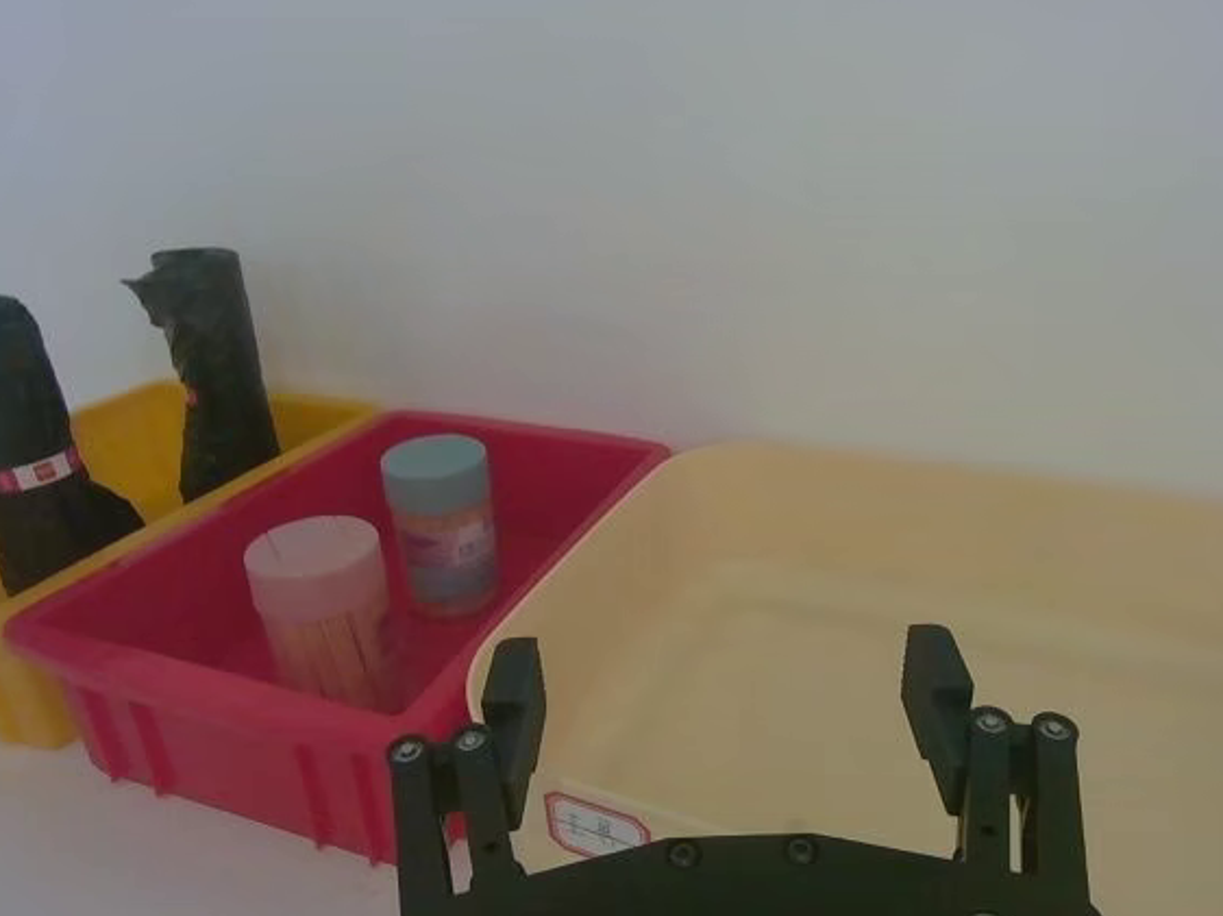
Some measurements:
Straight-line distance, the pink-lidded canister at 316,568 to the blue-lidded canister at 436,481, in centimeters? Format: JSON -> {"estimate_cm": 8.4}
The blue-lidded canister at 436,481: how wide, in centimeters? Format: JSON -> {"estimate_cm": 4.5}
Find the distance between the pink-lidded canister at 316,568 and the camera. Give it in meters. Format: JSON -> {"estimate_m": 0.314}
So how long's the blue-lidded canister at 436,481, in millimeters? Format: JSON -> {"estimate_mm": 88}
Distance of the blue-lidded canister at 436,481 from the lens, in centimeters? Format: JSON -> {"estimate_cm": 38.7}
